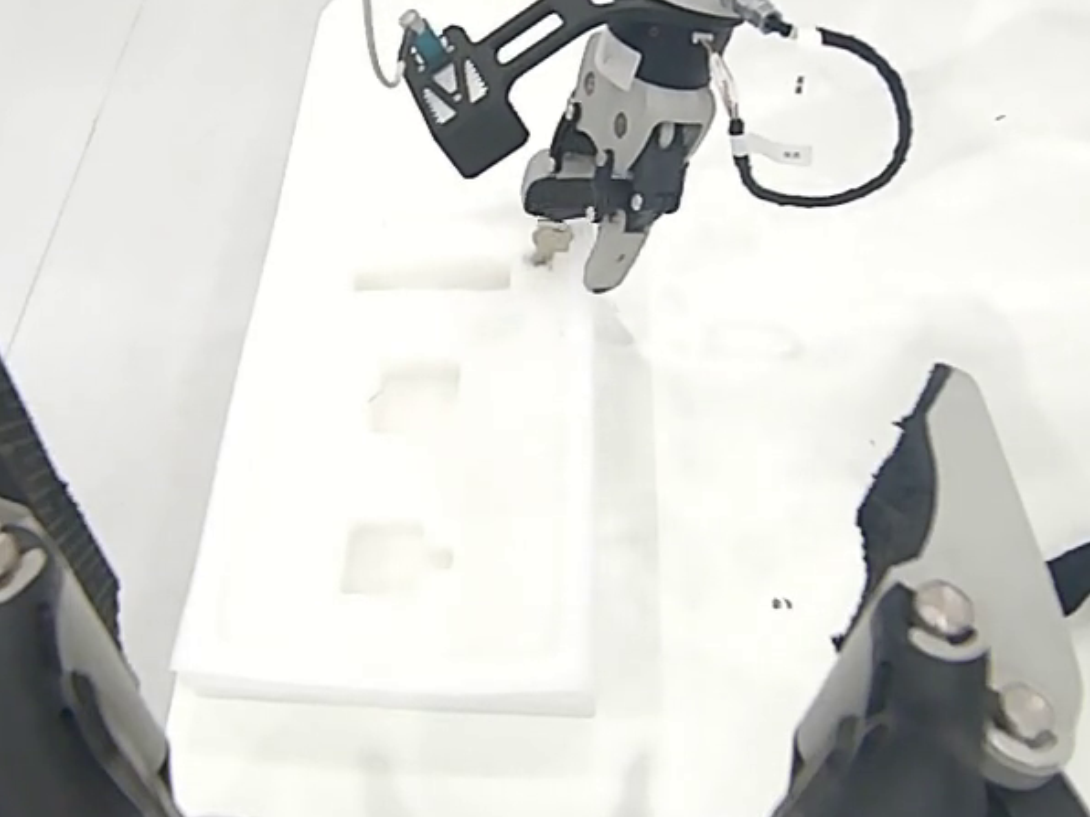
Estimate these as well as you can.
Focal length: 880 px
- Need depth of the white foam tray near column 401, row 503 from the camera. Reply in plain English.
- Along the camera's viewing axis, the white foam tray near column 401, row 503 is 0.456 m out.
